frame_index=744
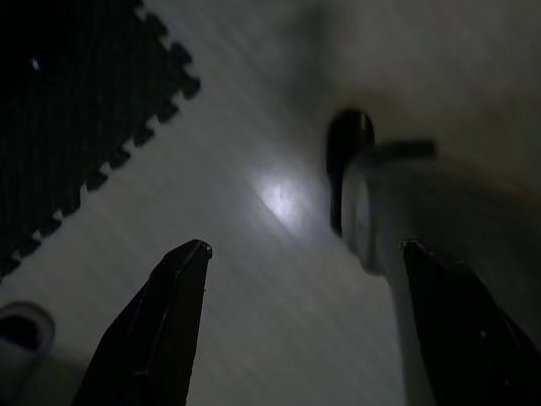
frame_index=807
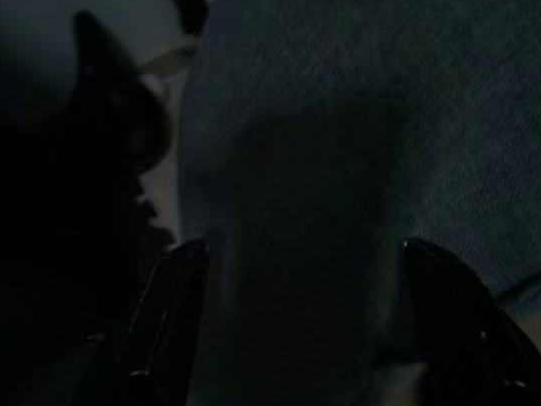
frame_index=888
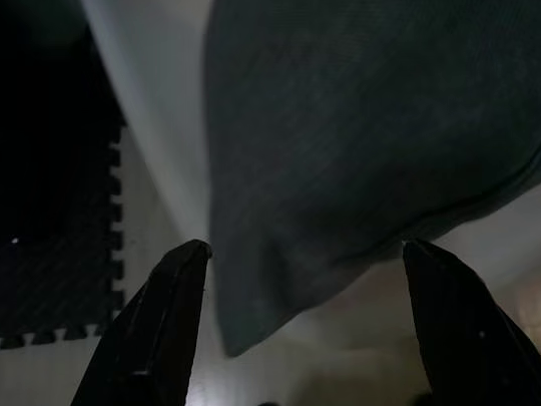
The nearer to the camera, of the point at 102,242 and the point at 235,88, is the point at 235,88.
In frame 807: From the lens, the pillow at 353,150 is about 10.3 centimeters away.
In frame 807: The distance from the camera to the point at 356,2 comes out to 9.7 centimeters.
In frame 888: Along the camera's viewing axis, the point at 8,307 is 67.0 centimeters out.
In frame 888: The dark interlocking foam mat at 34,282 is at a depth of 68.8 centimeters.
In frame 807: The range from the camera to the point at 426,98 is 9.6 centimeters.
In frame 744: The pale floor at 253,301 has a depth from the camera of 66.0 centimeters.
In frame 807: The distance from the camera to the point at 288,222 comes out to 11.4 centimeters.
